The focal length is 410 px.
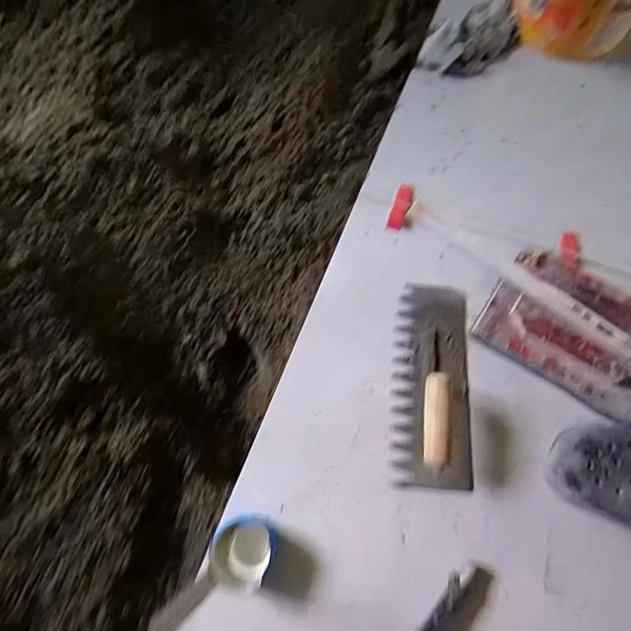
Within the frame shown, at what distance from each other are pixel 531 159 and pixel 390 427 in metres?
0.51

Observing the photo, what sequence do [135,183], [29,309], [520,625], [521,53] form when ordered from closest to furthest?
[520,625], [29,309], [135,183], [521,53]

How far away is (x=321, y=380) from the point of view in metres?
0.58

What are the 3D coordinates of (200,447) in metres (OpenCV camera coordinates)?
(-0.163, 0.187, 0.580)

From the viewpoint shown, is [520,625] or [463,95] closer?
[520,625]

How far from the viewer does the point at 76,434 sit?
52.1 cm

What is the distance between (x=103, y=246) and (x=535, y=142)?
72.3 centimetres

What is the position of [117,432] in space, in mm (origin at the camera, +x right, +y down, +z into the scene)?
(-258, 153, 532)

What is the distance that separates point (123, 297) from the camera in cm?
61.8

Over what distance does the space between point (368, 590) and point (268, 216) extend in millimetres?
544

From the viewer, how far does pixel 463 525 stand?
51.1 centimetres

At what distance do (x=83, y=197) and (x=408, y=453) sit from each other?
1.938ft

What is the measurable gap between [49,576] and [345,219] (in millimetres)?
616

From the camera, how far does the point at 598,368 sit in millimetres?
512

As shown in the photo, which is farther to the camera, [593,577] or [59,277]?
[59,277]

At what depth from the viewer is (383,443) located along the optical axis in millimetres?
547

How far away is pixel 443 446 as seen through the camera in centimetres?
46.6

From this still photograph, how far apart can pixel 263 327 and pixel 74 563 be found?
37.8 centimetres

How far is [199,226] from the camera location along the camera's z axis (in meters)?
0.66

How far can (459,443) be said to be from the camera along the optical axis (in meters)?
0.54

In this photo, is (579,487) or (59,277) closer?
(579,487)

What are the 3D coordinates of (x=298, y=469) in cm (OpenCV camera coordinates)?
(-2.3, 20.5, 54.4)

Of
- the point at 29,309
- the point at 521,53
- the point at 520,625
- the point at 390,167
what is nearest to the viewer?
the point at 520,625
